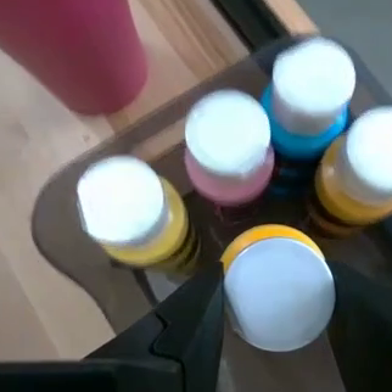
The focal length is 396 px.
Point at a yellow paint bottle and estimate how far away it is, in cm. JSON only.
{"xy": [279, 289], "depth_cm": 9.2}
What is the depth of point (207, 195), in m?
0.147
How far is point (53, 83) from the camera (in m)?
0.203
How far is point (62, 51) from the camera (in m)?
0.174
